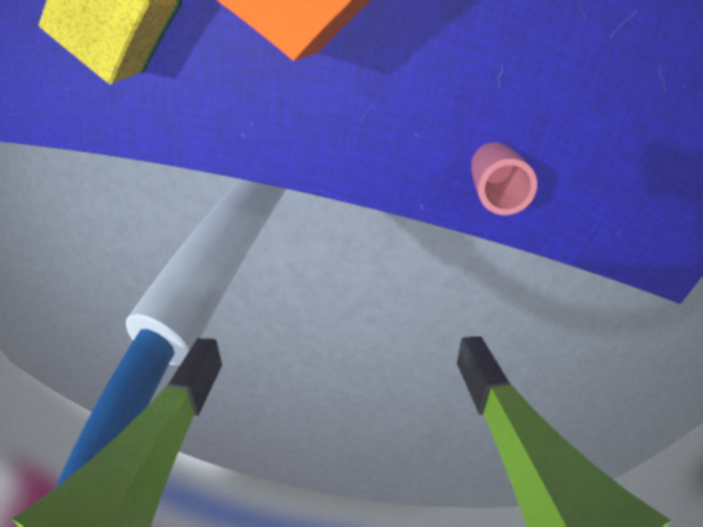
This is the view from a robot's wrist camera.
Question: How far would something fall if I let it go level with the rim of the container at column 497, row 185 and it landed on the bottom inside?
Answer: 3.2 centimetres

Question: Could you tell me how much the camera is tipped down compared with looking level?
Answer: 51°

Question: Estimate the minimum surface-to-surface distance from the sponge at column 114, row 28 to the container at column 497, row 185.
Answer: 20.6 centimetres

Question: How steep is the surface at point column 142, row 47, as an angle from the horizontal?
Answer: 90°

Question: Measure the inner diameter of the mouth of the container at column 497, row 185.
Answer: 2.7 centimetres

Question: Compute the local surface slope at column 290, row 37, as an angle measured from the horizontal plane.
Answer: 0°

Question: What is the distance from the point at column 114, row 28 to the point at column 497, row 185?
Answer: 25.4 centimetres

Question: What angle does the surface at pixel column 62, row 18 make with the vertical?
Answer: 90°

